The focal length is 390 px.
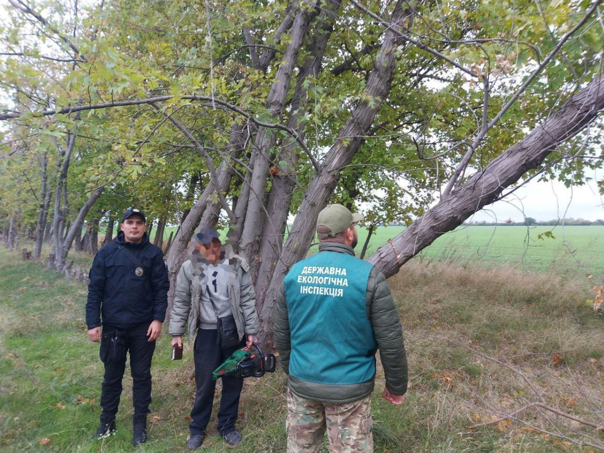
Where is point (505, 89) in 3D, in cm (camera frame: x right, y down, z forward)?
(291, -197, 564)

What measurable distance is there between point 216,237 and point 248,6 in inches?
160

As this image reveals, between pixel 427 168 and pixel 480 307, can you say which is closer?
pixel 427 168

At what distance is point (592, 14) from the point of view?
2881mm

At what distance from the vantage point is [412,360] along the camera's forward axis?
480 centimetres

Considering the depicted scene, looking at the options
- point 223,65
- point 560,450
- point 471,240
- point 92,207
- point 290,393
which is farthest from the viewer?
point 92,207

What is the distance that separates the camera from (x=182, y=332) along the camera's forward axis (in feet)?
11.6

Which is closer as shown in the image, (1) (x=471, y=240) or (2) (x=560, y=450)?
(2) (x=560, y=450)

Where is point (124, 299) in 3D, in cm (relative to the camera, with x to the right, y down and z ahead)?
(-159, 65, 353)

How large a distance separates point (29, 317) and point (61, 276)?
5662 millimetres

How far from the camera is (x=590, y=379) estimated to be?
15.3 ft

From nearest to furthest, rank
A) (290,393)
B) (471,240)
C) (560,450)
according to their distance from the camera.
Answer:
(290,393)
(560,450)
(471,240)

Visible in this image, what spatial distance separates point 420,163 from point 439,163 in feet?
5.78

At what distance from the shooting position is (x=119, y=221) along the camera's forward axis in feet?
62.5

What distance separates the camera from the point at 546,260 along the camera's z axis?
958 centimetres

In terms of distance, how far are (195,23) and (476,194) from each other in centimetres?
540

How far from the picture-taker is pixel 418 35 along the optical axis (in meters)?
3.54

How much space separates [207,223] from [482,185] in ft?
16.9

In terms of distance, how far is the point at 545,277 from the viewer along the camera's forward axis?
8.55m

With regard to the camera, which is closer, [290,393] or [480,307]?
[290,393]

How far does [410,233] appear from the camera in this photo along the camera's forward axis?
3.72 m

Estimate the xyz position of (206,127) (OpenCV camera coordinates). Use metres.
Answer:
(-1.24, -1.29, 5.09)

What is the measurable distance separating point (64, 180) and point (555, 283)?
14759 mm
